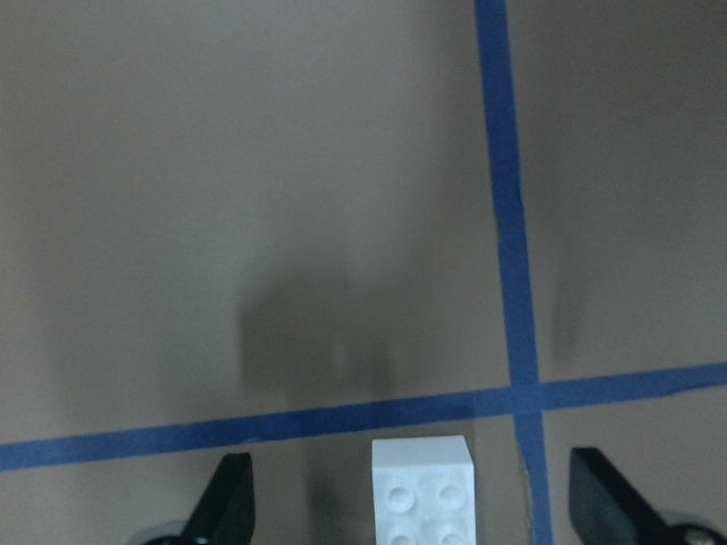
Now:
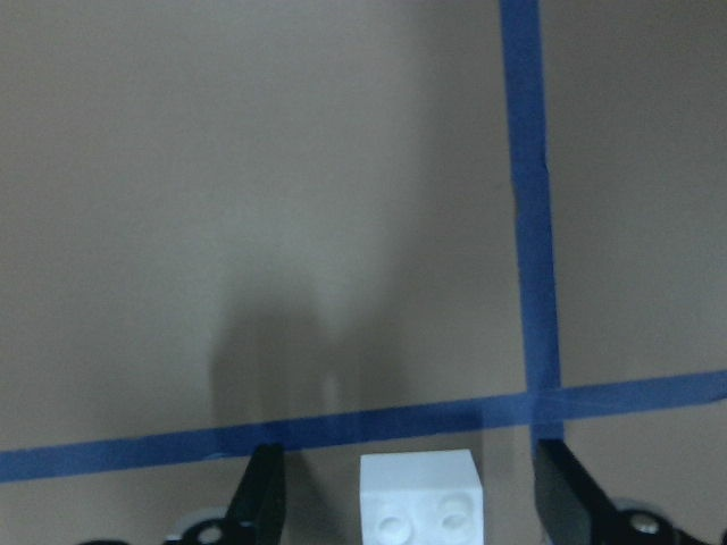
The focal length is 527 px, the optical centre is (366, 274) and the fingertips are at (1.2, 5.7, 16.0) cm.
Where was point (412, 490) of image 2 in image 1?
[415, 468]
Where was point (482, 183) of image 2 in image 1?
[470, 214]
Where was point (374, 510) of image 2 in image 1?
[384, 484]
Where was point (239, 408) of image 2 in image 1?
[268, 398]
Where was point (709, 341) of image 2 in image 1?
[661, 344]
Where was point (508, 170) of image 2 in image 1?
[491, 204]
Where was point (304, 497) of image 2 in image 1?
[326, 475]
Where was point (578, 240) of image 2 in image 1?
[549, 259]
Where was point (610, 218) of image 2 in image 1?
[575, 242]
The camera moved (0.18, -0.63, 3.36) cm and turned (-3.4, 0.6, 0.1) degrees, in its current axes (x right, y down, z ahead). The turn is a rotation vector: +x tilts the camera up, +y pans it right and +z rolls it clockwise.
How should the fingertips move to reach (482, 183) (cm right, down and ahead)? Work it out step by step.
In image 1: (470, 214)
Lens distortion: small
With the camera's turn undone = (470, 214) rotated by (3.4, -0.6, -0.1) degrees = (465, 182)
Shift in x = 465 − 482 = -17 px
Pixels from centre = 465 − 366 = 99 px
Depth = (focal length × move right − pixels from centre × move ahead) ÷ shift = (527 × 0.18 − 99 × 3.36) ÷ (-17) = (94.86 − 332.64) ÷ (-17) = -237.78 ÷ (-17) = 14.0 cm
Right of the camera = (x − centre x) × depth ÷ focal length = (482 − 366) × 14.0 ÷ 527 = 3.1 cm
Down from the camera = (y − centre y) × depth ÷ focal length = (183 − 274) × 14.0 ÷ 527 = -2.4 cm
Offset = (right, down, depth) − fingertips = (3.1, -2.4, 14.0) − (1.2, 5.7, 16.0) = (1.9, -8.1, -2.0) cm
Would the fingertips close on that exact spot? no
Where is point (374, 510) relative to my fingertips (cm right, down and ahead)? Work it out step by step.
In image 1: (384, 484)
Lens distortion: small
With the camera's turn undone = (384, 484) rotated by (3.4, -0.6, -0.1) degrees = (378, 448)
Shift in y = 448 − 510 = -62 px
Pixels from centre = 448 − 274 = 174 px
Depth = (focal length × move down − pixels from centre × move ahead) ÷ shift = (527 × (-0.63) − 174 × 3.36) ÷ (-62) = (-332.01 − 584.64) ÷ (-62) = -916.65 ÷ (-62) = 14.8 cm
Right of the camera = (x − centre x) × depth ÷ focal length = (374 − 366) × 14.8 ÷ 527 = 0.2 cm
Down from the camera = (y − centre y) × depth ÷ focal length = (510 − 274) × 14.8 ÷ 527 = 6.6 cm
Offset = (right, down, depth) − fingertips = (0.2, 6.6, 14.8) − (1.2, 5.7, 16.0) = (-1.0, 0.9, -1.2) cm
Would the fingertips close on that exact spot? yes
